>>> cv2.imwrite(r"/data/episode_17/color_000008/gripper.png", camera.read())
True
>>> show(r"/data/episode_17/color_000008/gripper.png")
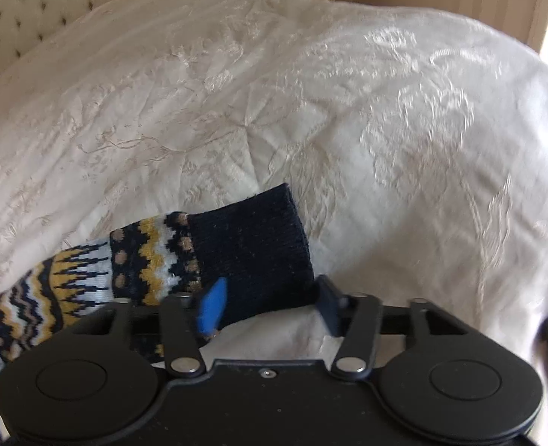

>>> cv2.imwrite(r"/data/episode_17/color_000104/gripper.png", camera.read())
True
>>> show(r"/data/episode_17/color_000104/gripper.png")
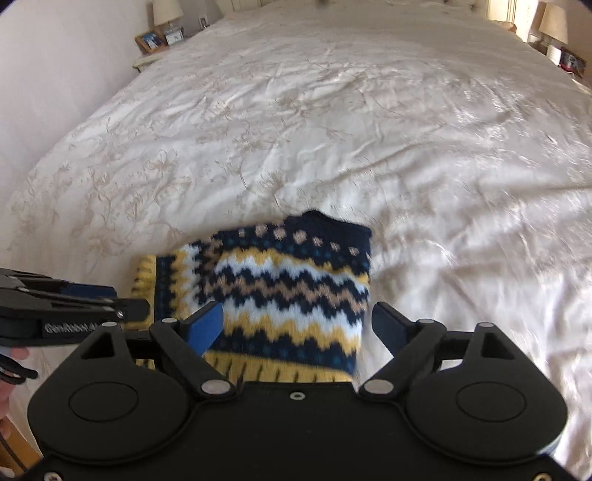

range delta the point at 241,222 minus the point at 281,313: 11.2 cm
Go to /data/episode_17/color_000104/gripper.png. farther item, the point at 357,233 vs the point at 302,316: the point at 357,233
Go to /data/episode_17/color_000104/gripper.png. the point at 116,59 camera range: 102.8 cm
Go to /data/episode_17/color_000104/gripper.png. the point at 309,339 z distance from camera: 18.7 cm
